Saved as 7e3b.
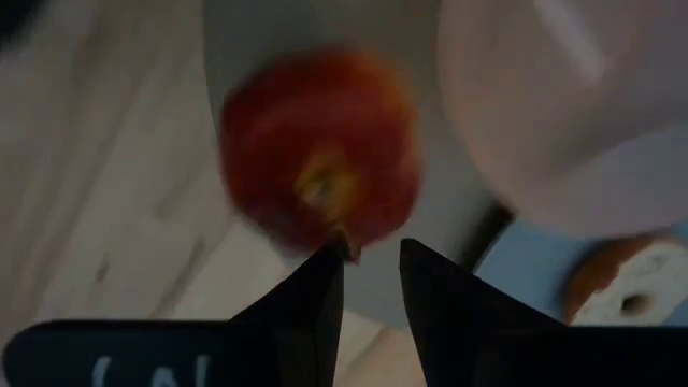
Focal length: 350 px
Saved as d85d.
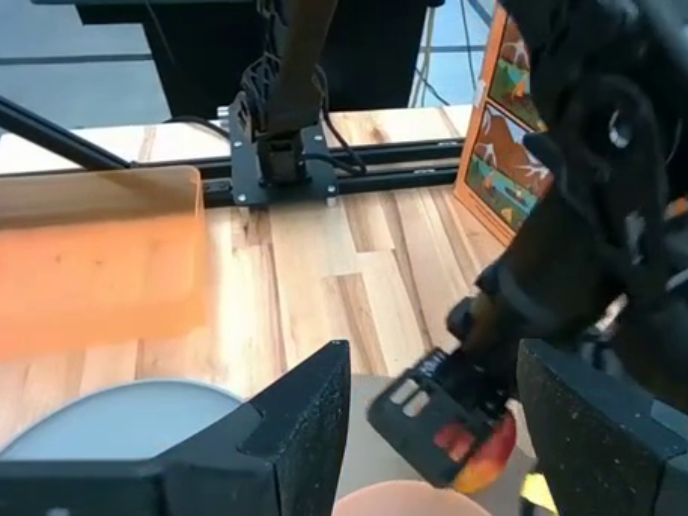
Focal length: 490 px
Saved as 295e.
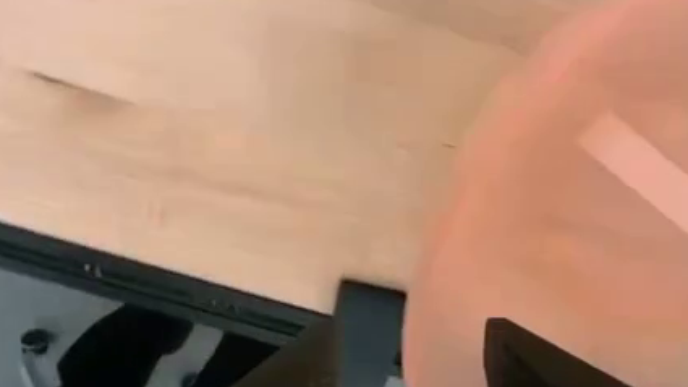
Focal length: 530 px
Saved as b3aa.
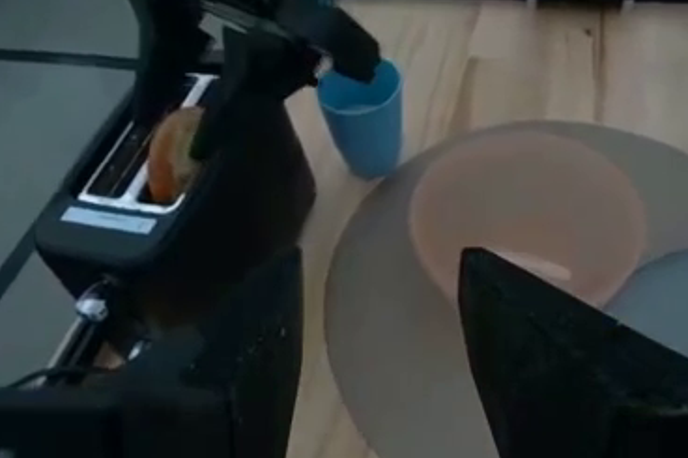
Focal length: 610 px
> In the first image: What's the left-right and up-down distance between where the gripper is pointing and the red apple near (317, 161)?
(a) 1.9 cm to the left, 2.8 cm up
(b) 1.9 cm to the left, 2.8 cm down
(a) 1.9 cm to the left, 2.8 cm up
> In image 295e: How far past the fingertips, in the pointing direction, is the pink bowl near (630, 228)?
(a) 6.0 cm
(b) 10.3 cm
(a) 6.0 cm
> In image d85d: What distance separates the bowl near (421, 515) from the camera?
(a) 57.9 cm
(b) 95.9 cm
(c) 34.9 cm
(c) 34.9 cm
